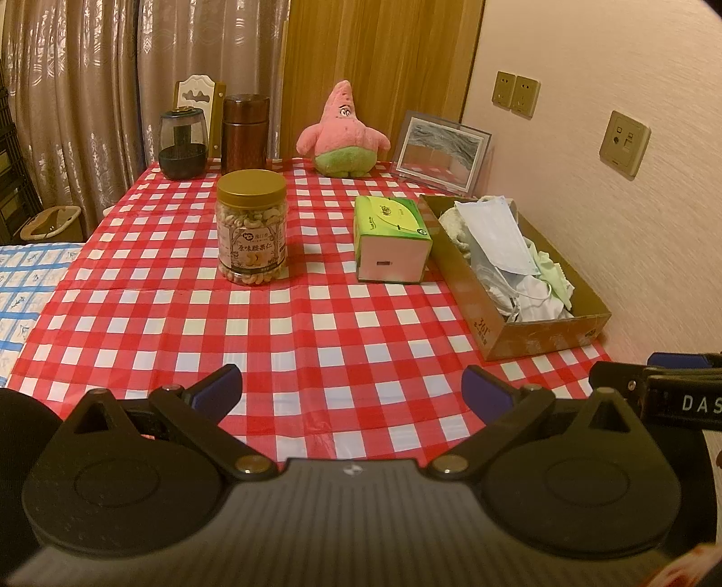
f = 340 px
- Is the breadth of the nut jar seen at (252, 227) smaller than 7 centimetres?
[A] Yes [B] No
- B
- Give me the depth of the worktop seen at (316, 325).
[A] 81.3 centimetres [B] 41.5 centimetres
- B
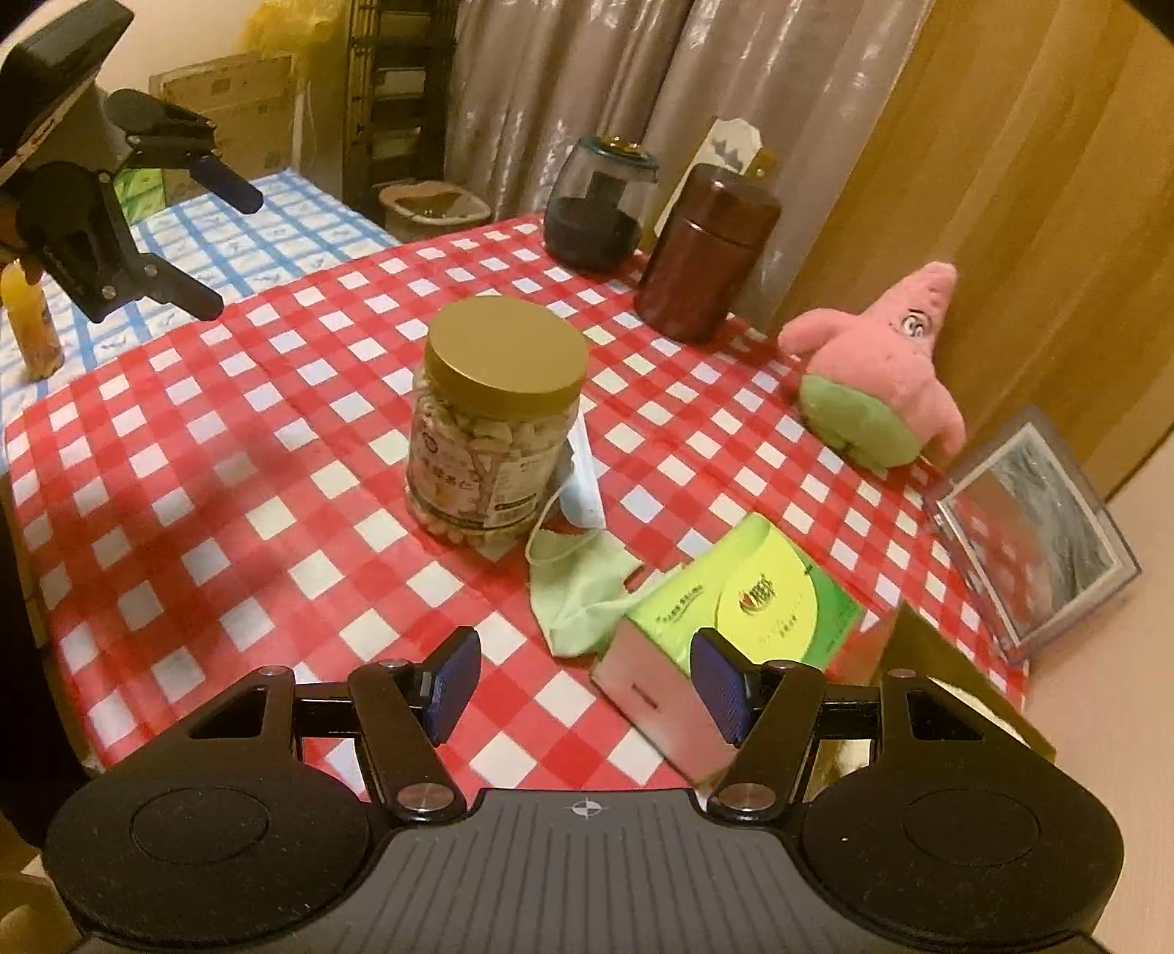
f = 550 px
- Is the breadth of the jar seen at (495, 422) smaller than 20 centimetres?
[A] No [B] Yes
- B
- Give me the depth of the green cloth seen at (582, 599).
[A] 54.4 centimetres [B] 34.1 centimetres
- B
